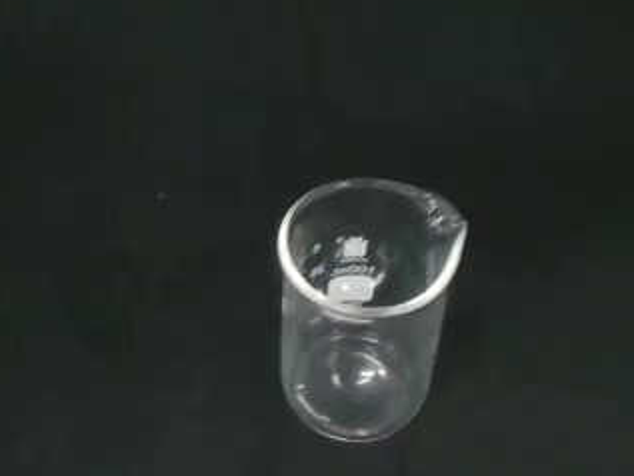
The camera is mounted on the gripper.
(1) Work out how far the point at 115,463 is from the camera's viewpoint.
Solution: Roughly 15.6 inches.
(2) Find the distance between the point at 369,247 and the camera.
Solution: Roughly 15.5 inches.
(3) What's the distance to the point at 145,97 from the camera position?
Solution: Roughly 20.0 inches.
(4) The point at 393,285 from the point at 201,235, distance?
Solution: Roughly 3.7 inches.
(5) Guess how far the point at 609,163 is from the lens.
Solution: Roughly 19.5 inches.
(6) How far is the point at 201,235 from where the picture was taken?
Solution: Roughly 18.2 inches.
